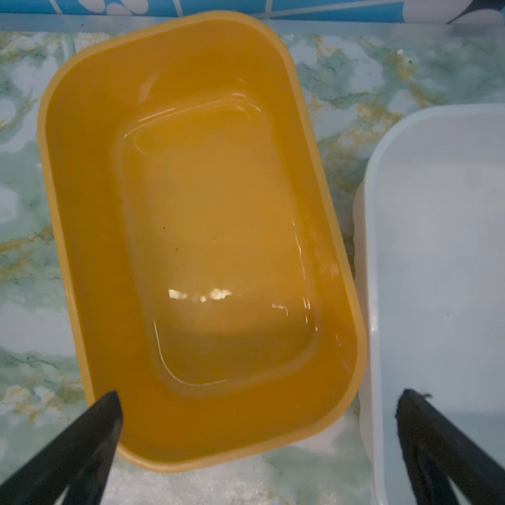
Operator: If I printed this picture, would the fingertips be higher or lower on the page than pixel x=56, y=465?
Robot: Higher
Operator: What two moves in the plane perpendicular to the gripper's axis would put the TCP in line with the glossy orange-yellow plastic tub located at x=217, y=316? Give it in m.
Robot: Left: 0.027 m, down: 0.058 m
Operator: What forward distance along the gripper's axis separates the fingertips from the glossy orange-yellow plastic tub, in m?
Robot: 0.113 m
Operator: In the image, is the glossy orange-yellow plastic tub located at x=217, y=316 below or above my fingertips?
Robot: Above
